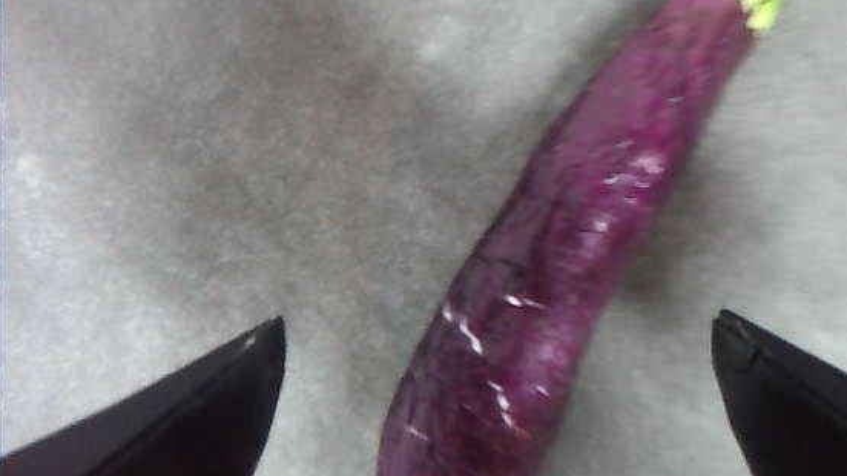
How far is the eggplant laterally from where the fingertips are? A rough figure will do. Use a full sentence. Answer: The lateral offset of the eggplant from the gripper fingertips is 18 millimetres to the right.
The eggplant — how far ahead of the fingertips along the approach axis? A rough figure will do. Use a full sentence. Answer: The remaining forward travel before the fingers are even with the eggplant is 33 millimetres.
Estimate the vertical offset, in the gripper's own frame, from the end-effector axis to the eggplant. A rough figure will do. Use a full sentence. Answer: From the hand camera's perspective, the eggplant is offset from the gripper centerline by 4 millimetres up.
